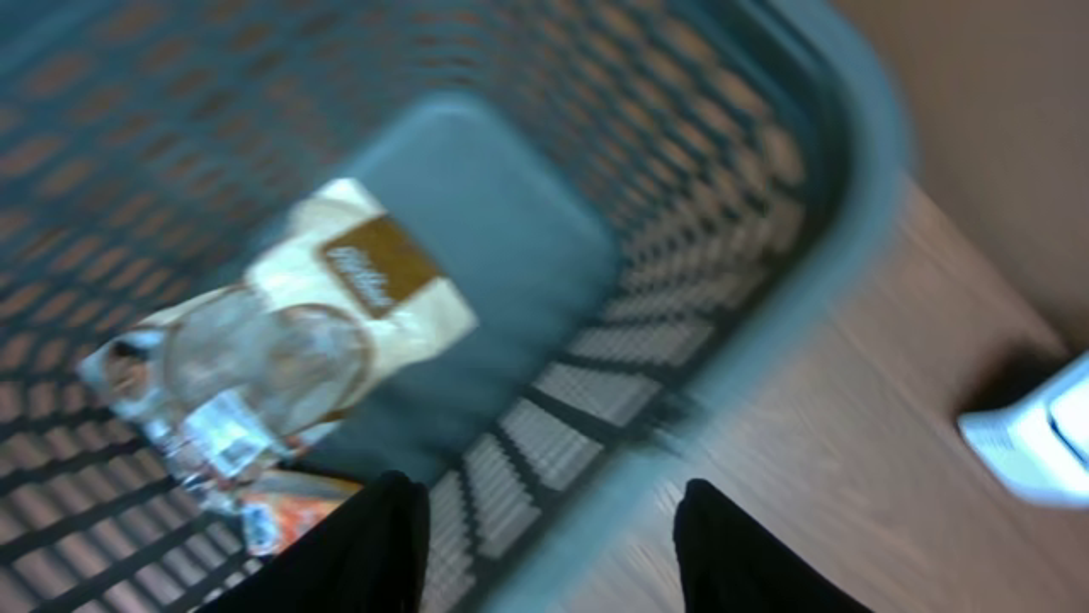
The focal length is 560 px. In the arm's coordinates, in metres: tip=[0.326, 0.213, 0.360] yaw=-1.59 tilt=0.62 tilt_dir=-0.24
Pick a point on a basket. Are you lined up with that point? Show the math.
Basket: pixel (630, 155)
Going straight down, the gripper lands at: (478, 413)
Offset right in the image ≈ 0.090 m
Offset up in the image ≈ 0.170 m
Image right, in the arm's axes = (cos(yaw), sin(yaw)) = (cos(-1.59), sin(-1.59)) = (-0.019, -1.000)
Image up, in the arm's axes = (-sin(yaw), cos(yaw)) = (1.000, -0.019)
Move = offset right · image right + offset up · image up = 0.090 · (-0.019, -1.000) + 0.170 · (1.000, -0.019) = (0.168, -0.093) m
Goal = tip + move = (0.326, 0.213) + (0.168, -0.093) = (0.494, 0.120) m
Length of the move = √(0.168² + (-0.093)²) = 0.192 m
Lined up (within 0.02 m)? 0.192 ≥ 0.02, so no
